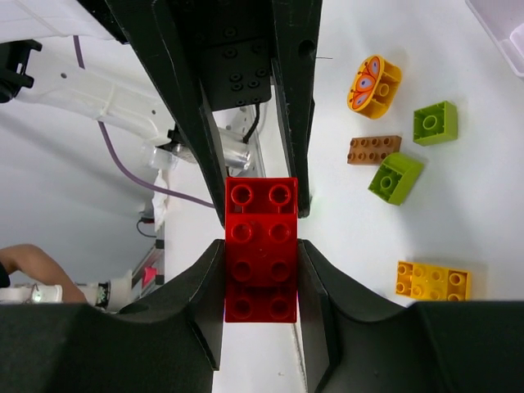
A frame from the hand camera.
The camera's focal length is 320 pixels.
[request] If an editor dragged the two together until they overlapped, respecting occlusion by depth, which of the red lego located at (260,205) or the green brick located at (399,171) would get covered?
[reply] the green brick
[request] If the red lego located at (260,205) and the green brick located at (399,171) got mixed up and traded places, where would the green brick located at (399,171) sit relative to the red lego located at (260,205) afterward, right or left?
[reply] left
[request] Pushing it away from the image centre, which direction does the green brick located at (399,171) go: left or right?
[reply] right
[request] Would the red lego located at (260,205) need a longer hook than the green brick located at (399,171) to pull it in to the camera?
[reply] no
